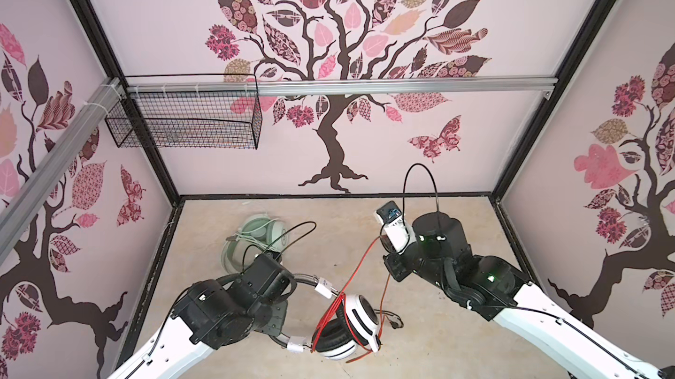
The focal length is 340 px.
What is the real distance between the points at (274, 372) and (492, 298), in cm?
58.9
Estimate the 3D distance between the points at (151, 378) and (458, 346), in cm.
74.3
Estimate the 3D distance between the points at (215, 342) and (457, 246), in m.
0.366
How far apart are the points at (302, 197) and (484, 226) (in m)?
0.634
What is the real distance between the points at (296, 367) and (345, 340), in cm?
28.2
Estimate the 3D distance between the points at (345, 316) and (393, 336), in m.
0.343
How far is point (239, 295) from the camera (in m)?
0.505
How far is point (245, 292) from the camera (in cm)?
50.2
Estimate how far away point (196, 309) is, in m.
0.447
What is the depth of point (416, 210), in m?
1.193
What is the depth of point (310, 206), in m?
1.226
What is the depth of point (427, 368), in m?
0.855
